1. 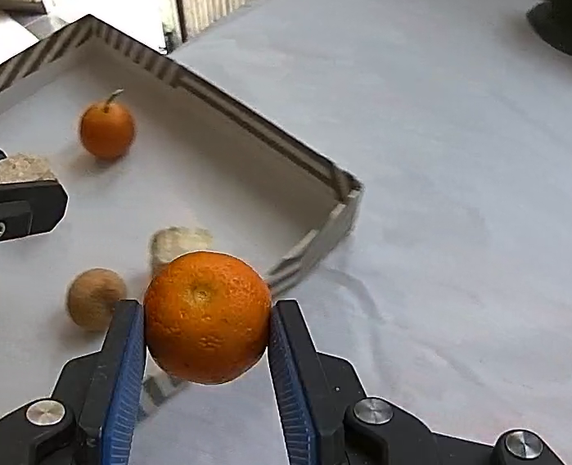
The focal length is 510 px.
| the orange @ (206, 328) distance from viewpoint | 112 mm. |
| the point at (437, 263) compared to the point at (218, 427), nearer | The point at (218, 427). |
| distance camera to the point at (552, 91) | 319 mm. |
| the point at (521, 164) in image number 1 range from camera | 280 mm. |
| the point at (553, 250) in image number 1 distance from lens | 248 mm. |
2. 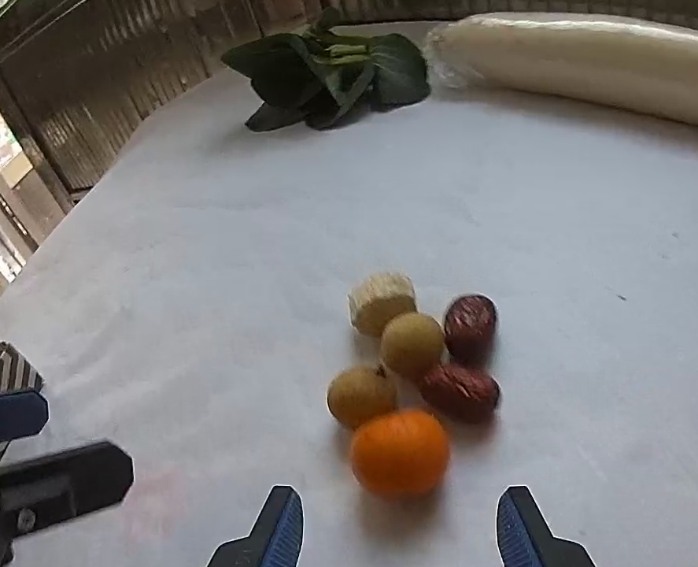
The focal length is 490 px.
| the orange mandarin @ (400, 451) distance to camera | 137 mm. |
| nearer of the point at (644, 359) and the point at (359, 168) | The point at (644, 359). |
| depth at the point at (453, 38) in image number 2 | 331 mm. |
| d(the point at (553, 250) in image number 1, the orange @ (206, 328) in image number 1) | 213 mm. |
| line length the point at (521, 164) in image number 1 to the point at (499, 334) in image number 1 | 112 mm. |
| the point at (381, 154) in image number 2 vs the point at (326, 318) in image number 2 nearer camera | The point at (326, 318) in image number 2. |
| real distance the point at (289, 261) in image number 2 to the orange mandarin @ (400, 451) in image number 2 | 143 mm. |
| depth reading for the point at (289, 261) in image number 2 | 257 mm. |
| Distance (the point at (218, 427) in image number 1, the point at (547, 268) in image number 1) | 181 mm. |
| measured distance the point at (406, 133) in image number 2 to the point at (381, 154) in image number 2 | 29 mm. |
